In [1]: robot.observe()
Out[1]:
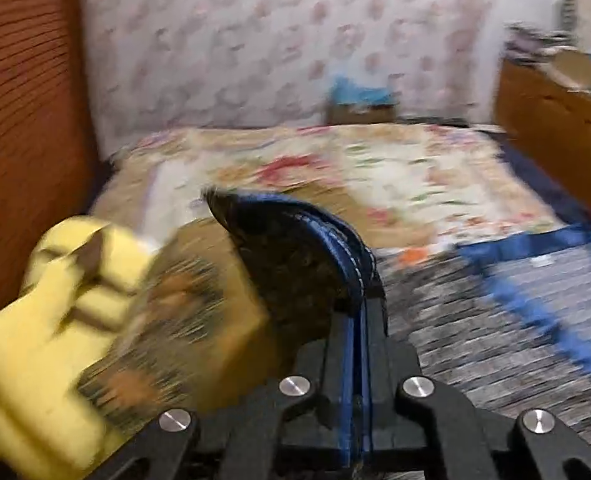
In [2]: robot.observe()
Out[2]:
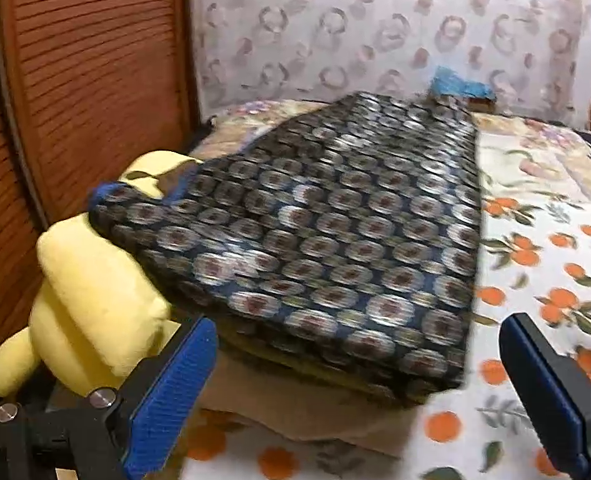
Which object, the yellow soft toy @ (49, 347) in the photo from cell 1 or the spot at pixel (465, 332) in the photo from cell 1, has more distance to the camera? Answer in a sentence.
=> Between the spot at pixel (465, 332) in the photo from cell 1 and the yellow soft toy @ (49, 347) in the photo from cell 1, the one that lies farther from the camera is the yellow soft toy @ (49, 347) in the photo from cell 1.
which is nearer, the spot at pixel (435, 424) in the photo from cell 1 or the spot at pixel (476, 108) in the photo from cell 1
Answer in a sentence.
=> Comparing the spot at pixel (435, 424) in the photo from cell 1 with the spot at pixel (476, 108) in the photo from cell 1, the nearer to the camera is the spot at pixel (435, 424) in the photo from cell 1.
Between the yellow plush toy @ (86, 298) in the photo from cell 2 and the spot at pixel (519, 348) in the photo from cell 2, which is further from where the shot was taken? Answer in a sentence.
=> Between the spot at pixel (519, 348) in the photo from cell 2 and the yellow plush toy @ (86, 298) in the photo from cell 2, the one lying at greater depth is the yellow plush toy @ (86, 298) in the photo from cell 2.
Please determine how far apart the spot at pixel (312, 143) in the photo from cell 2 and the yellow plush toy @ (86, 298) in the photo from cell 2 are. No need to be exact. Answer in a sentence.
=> Measured in 3D, the distance from the spot at pixel (312, 143) in the photo from cell 2 to the yellow plush toy @ (86, 298) in the photo from cell 2 is 26 cm.
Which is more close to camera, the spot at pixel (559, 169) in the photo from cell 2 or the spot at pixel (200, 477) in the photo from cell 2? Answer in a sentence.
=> Between the spot at pixel (559, 169) in the photo from cell 2 and the spot at pixel (200, 477) in the photo from cell 2, the one more in the foreground is the spot at pixel (200, 477) in the photo from cell 2.
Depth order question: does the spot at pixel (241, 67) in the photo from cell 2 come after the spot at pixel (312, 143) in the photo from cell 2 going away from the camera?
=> yes
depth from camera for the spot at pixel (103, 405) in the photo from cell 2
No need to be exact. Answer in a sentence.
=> The depth at the spot at pixel (103, 405) in the photo from cell 2 is 7 cm.
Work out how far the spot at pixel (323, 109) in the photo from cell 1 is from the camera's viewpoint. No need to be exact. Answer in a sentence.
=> Along the camera's viewing axis, the spot at pixel (323, 109) in the photo from cell 1 is 192 cm out.
